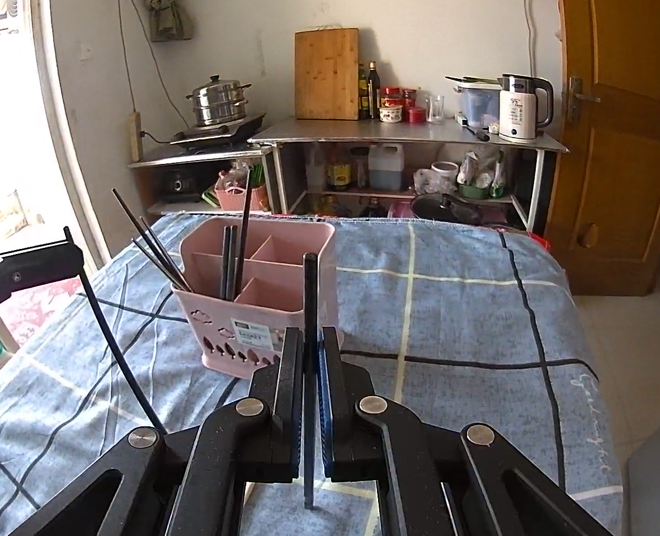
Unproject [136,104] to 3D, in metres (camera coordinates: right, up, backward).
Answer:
(-0.905, 0.766, -1.302)

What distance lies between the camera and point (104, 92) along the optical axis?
1113mm

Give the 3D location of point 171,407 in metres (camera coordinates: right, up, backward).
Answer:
(-0.160, -0.146, -0.307)

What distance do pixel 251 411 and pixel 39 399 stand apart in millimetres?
429

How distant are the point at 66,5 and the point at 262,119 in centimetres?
111.6

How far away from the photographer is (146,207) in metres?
1.512

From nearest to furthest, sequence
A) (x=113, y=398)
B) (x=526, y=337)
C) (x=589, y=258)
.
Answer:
(x=113, y=398) → (x=526, y=337) → (x=589, y=258)

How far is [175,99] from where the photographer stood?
5.091ft

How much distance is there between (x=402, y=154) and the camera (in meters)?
1.451

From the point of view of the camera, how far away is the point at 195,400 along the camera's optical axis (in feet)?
1.040

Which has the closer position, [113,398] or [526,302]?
[113,398]

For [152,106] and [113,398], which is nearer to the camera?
[113,398]

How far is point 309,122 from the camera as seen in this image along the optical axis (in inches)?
57.48

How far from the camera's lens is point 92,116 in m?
1.096

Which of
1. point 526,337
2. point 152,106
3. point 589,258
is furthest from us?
point 152,106

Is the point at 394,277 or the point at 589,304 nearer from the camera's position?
the point at 394,277

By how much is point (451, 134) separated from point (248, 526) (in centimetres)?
126.5

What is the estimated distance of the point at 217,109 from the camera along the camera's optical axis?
1303mm

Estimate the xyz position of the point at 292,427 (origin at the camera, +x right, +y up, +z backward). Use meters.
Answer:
(-0.008, -0.038, -0.076)

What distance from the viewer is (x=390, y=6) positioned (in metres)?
1.190

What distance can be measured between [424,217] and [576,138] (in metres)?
0.722

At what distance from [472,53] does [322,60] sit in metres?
0.688

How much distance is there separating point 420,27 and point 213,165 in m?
1.146
